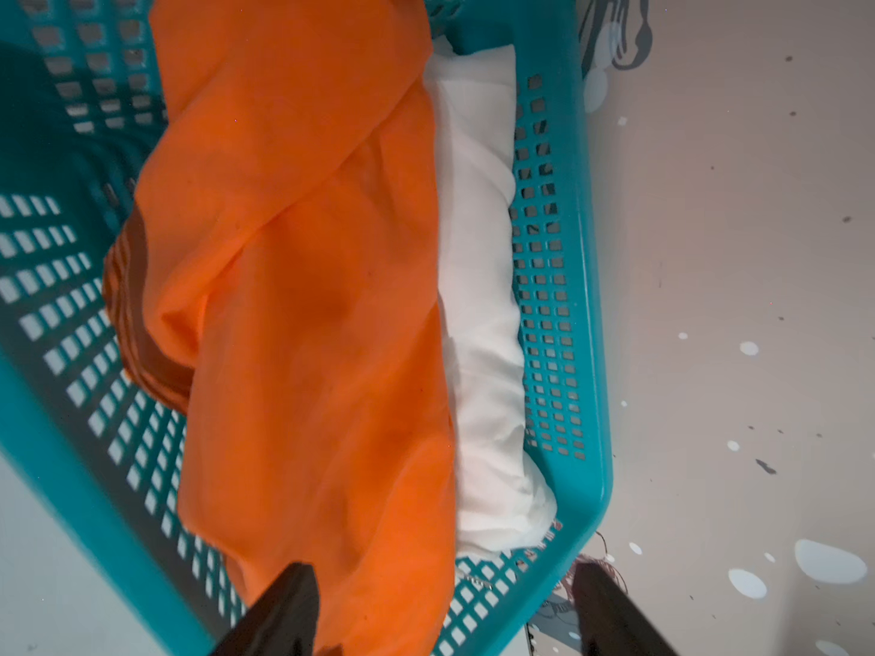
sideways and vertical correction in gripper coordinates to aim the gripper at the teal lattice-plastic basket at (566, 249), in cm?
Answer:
Right 7.0 cm, then up 3.0 cm.
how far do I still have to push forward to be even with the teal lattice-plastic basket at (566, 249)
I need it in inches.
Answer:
7.1 in.
